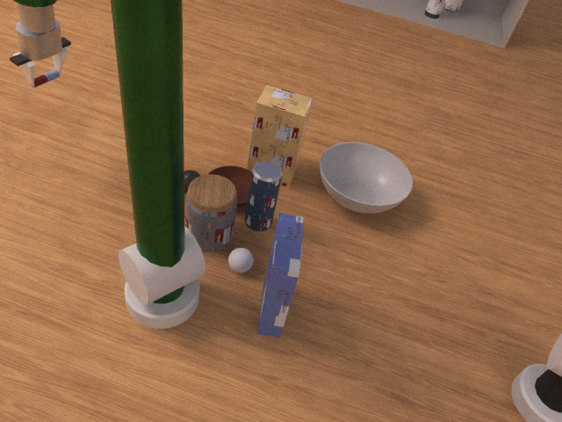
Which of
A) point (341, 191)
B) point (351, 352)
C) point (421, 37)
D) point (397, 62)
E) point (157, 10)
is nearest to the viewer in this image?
point (157, 10)

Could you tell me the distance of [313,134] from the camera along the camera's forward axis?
3.870 ft

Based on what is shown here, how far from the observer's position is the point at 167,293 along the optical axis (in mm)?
721

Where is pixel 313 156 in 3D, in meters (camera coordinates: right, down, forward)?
(0.074, -0.124, 1.124)

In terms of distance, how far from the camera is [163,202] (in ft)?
2.02

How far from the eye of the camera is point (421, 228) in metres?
1.01

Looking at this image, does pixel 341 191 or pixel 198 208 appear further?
pixel 341 191

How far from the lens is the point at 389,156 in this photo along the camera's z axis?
1064mm

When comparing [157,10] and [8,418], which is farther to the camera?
[8,418]

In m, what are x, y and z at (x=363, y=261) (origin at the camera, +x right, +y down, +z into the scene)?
(0.154, 0.094, 0.926)

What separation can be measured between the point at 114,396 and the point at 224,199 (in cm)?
33.3

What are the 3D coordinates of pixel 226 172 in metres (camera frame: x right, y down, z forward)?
(-0.110, -0.078, 1.015)

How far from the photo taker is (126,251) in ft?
2.28

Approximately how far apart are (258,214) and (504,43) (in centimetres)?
126.8

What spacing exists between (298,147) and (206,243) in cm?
26.1

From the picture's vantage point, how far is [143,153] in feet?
1.84

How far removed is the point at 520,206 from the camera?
1114 mm

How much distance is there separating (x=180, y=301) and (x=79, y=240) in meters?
0.23

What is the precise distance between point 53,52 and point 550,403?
93.5cm

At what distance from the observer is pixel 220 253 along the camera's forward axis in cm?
88.5

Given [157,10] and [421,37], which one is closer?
[157,10]

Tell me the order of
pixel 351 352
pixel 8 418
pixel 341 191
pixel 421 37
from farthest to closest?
pixel 421 37, pixel 341 191, pixel 351 352, pixel 8 418

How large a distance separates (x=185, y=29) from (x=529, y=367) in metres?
1.22
